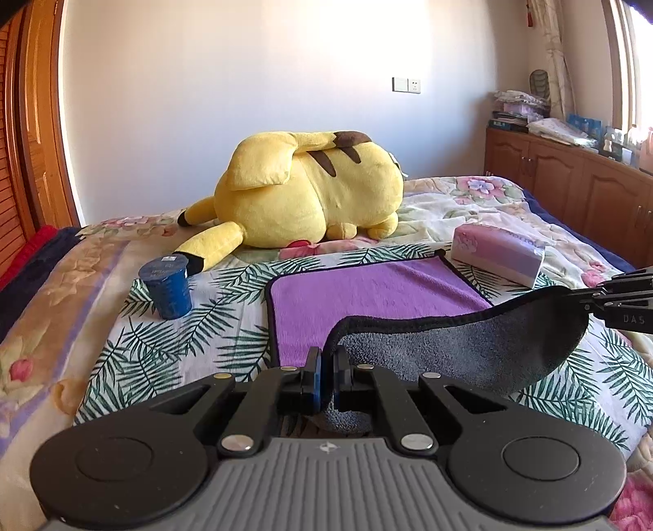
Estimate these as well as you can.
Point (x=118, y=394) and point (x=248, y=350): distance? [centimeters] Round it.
~15 cm
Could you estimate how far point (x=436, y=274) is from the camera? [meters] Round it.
~0.41 m
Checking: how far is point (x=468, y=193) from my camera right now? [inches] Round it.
~33 in
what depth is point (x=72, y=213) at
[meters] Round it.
~1.14 m
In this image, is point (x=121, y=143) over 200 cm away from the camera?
No
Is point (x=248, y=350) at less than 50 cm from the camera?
Yes
